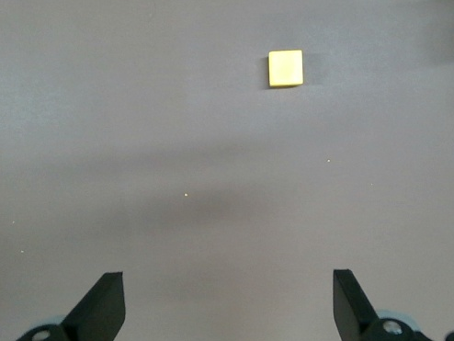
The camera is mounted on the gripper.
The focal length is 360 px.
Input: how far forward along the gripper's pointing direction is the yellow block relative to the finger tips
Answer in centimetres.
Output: 39.1 cm
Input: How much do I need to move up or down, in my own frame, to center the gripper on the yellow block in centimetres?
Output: up: 13.5 cm
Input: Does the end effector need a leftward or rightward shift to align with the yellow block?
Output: right
